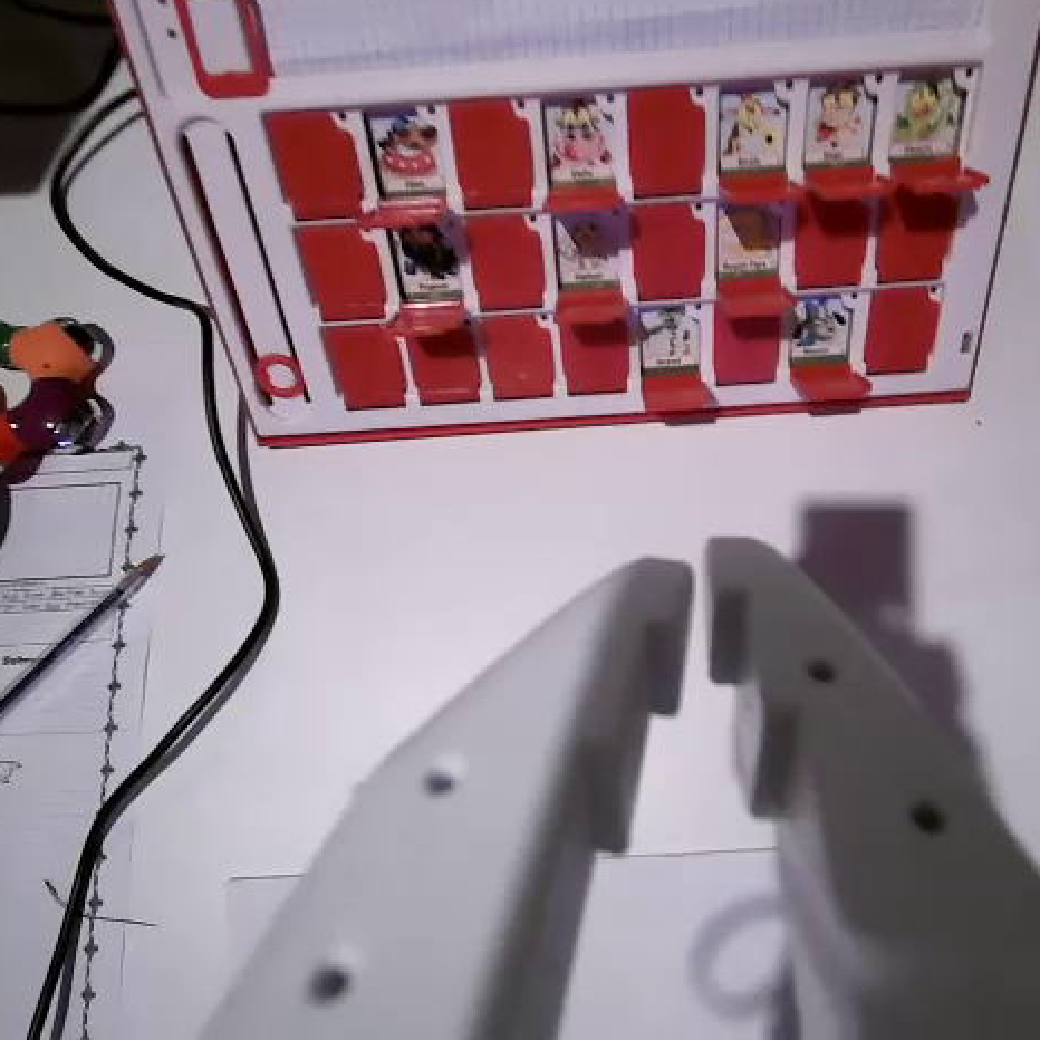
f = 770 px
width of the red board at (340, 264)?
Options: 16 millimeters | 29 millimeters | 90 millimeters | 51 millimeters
29 millimeters
